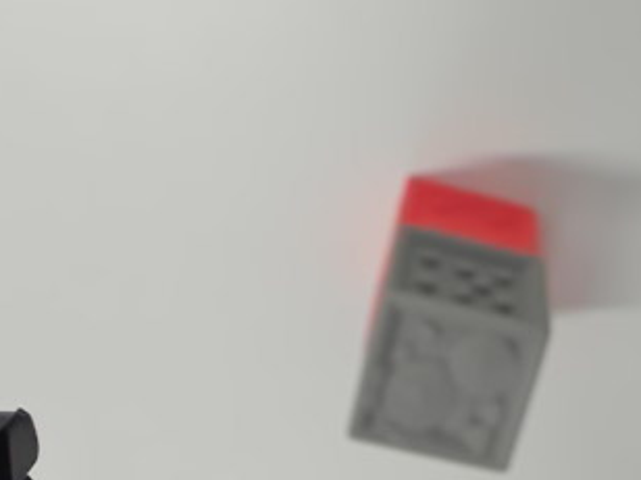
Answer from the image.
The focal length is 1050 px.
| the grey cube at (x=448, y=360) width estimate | 53 millimeters |
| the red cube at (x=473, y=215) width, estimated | 53 millimeters |
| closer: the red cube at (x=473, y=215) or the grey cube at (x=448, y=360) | the grey cube |
